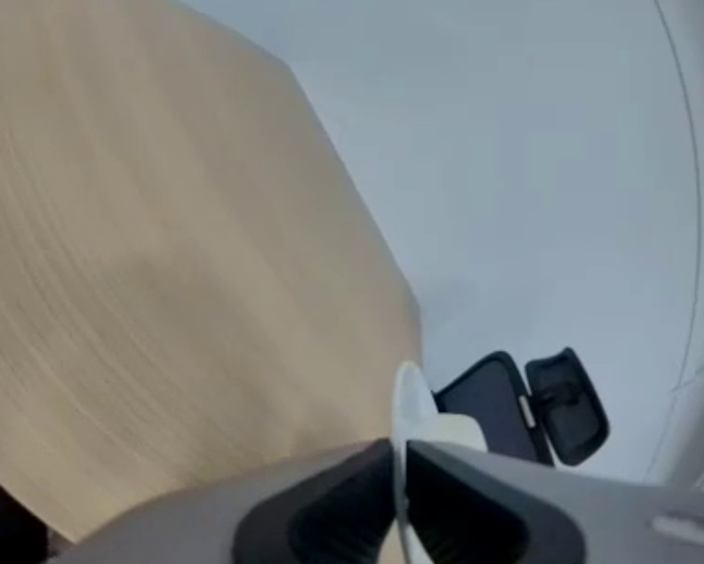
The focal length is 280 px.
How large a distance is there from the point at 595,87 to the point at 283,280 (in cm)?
117.4

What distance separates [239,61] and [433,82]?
56.3 cm

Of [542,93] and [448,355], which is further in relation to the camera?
[448,355]

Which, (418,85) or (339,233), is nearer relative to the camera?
(339,233)

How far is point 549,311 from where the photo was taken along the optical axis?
1.013m

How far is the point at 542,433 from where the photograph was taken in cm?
59.4

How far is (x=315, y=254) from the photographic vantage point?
1.633ft

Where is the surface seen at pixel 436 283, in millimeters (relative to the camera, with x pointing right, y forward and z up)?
(322, 1026, -5)

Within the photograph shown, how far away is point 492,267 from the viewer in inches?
38.24

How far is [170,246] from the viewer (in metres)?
0.244

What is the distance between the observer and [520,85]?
2.331 ft

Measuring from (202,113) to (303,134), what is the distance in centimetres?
37.7

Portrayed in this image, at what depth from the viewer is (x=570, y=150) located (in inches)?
29.85

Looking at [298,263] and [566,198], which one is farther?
[566,198]

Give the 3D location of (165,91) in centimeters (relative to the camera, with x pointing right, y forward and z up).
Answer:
(-24.3, 29.6, 24.5)

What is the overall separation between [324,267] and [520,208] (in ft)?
2.531

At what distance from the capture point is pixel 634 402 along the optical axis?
112.6cm
